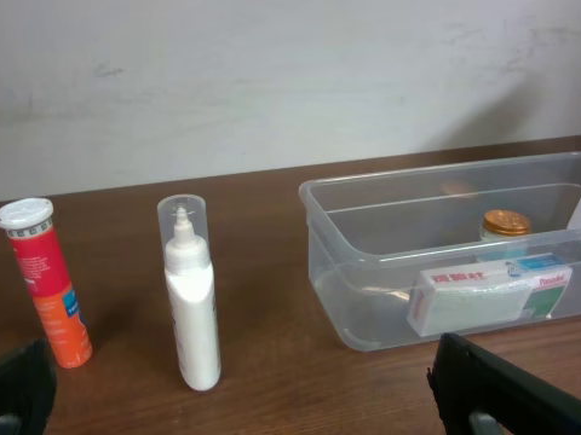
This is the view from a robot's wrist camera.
Input: For an observer opposite the camera and looking at it, does the white bottle seen at (188, 259) appear to the right of the white cap seen at (23, 213)?
Output: no
Input: The white bottle seen at (188, 259) would fall on which page of a book spread, left or right, if the image is printed as-is?
Output: left
Input: To push the white cap seen at (23, 213) off the farther of the photo's left and right edges, which side of it do I poke, right or left?
Output: left
